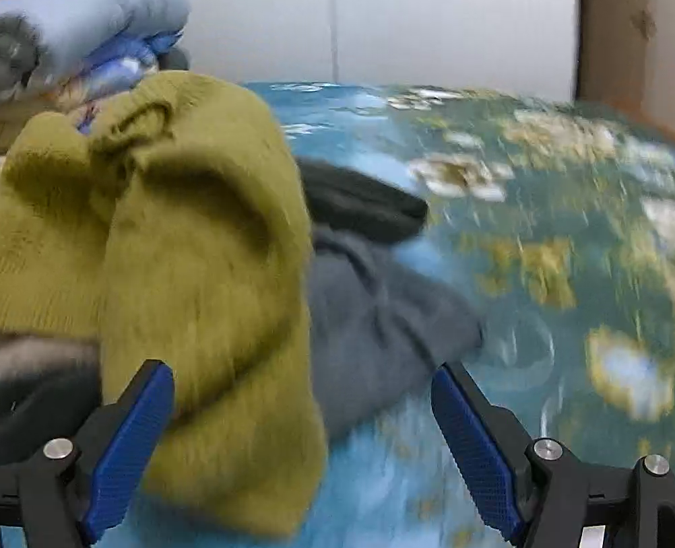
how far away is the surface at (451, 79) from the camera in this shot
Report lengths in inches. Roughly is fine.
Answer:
60 inches.
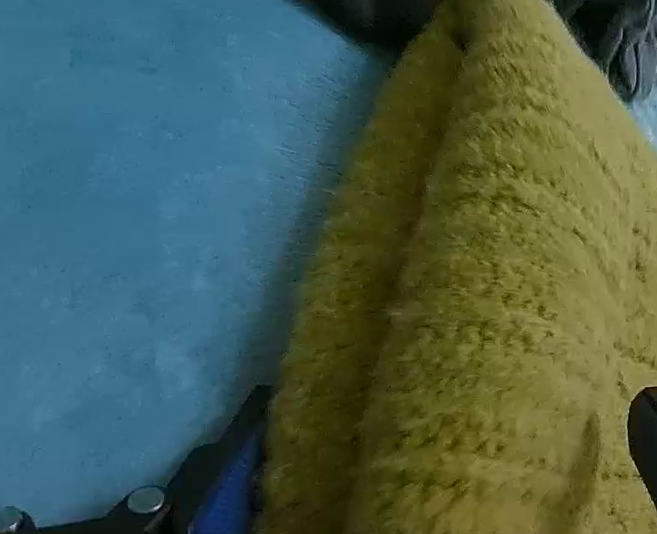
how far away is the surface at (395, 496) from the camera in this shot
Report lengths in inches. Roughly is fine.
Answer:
3 inches.
